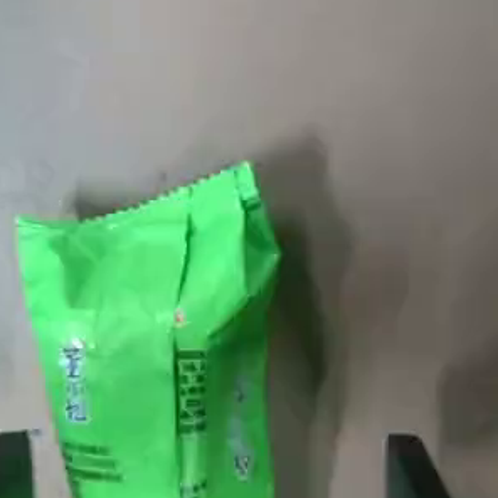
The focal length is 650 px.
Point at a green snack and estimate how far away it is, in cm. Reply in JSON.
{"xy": [155, 365], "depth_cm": 12.5}
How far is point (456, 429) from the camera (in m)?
0.160
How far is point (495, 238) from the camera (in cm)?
14.9
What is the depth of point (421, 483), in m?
0.117
